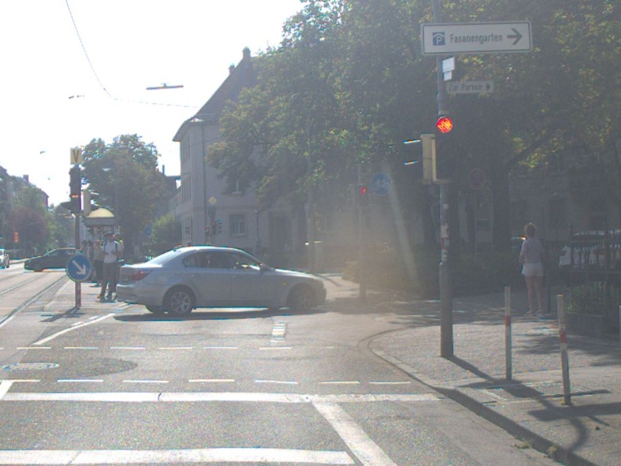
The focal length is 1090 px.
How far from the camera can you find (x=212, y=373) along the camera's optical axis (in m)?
13.1

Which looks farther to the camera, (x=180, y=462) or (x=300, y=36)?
(x=300, y=36)

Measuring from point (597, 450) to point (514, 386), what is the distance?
3.35 metres

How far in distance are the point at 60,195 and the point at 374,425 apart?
701 inches

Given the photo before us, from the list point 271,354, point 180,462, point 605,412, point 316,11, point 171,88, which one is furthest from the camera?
point 171,88

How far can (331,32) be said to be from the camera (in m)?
35.4

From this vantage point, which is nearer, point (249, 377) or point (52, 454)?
point (52, 454)

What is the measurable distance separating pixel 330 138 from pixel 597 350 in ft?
76.7

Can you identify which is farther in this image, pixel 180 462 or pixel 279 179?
pixel 279 179

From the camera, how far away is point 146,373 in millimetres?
12945

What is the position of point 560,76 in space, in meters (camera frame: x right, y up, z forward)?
(4.72, 2.81, 21.01)

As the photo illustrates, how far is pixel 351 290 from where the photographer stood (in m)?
35.5

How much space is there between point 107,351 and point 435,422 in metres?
7.37

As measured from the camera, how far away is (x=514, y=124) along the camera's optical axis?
118 feet

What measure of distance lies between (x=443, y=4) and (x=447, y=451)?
15693 mm

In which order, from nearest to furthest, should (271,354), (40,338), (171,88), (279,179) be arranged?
1. (271,354)
2. (40,338)
3. (171,88)
4. (279,179)

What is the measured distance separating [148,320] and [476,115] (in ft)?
45.6

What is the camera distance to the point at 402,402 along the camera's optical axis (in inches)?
431

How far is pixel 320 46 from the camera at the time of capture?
34.1 metres

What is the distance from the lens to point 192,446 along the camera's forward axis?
8432 mm

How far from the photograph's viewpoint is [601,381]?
11.1 m

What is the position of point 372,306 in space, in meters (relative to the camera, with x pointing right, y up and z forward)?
(1.54, -1.75, 27.44)

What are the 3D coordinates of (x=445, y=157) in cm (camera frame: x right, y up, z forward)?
(400, 215, 3290)
